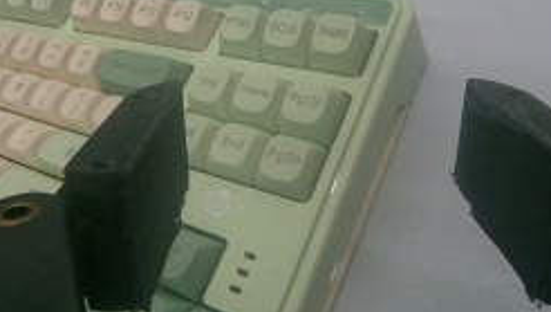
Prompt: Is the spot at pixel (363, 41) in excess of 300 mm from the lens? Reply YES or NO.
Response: NO

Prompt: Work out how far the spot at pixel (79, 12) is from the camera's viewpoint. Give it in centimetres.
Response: 21.3

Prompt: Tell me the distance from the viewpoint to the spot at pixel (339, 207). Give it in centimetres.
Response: 14.4

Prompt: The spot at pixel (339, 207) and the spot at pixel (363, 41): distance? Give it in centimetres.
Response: 5.6

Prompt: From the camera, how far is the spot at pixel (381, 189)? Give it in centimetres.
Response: 17.0

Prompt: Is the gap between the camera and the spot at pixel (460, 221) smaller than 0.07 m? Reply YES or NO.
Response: NO

